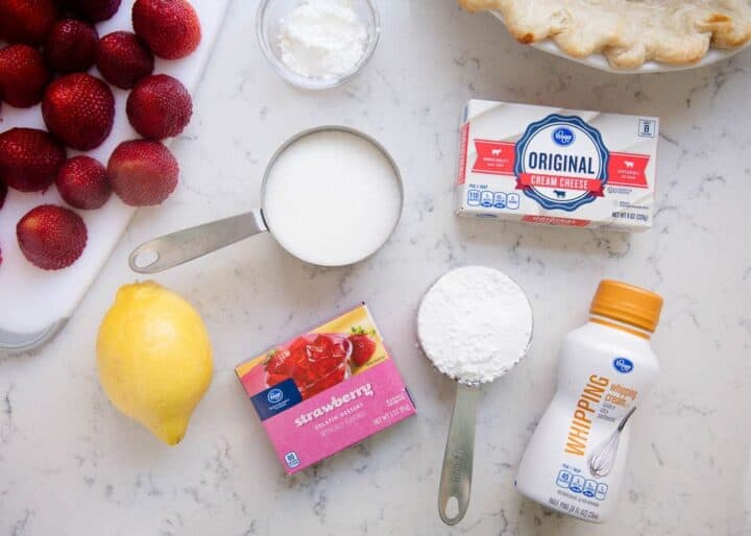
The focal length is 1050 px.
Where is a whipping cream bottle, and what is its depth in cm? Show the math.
Pixel: (595, 406)
Opposite edges: (559, 510), (634, 287)
Size in the image = √((634 − 559)² + (510 − 287)²) = 235 px
Actual size ≈ 14.2 cm
Distance from the camera = focal length × actual size / size in the image = 1050 × 14.2 / 235 = 63.4 cm
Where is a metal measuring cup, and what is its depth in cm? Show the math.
Pixel: (241, 223)
Opposite edges: (130, 267), (395, 163)
Size in the image = √((395 − 130)² + (267 − 163)²) = 285 px
Actual size ≈ 17.1 cm
Distance from the camera = focal length × actual size / size in the image = 1050 × 17.1 / 285 = 63.0 cm
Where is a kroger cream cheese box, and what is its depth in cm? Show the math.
Pixel: (556, 165)
Opposite edges: (460, 156), (654, 175)
Size in the image = √((654 − 460)² + (175 − 156)²) = 195 px
Actual size ≈ 12.0 cm
Distance from the camera = focal length × actual size / size in the image = 1050 × 12.0 / 195 = 64.6 cm
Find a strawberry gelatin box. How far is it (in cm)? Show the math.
Pixel: (325, 389)
Opposite edges: (261, 420), (390, 358)
Size in the image = √((390 − 261)² + (420 − 358)²) = 143 px
Actual size ≈ 8.7 cm
Distance from the camera = focal length × actual size / size in the image = 1050 × 8.7 / 143 = 63.9 cm
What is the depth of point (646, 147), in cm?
65.2
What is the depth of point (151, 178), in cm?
63.6
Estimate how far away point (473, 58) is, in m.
0.677
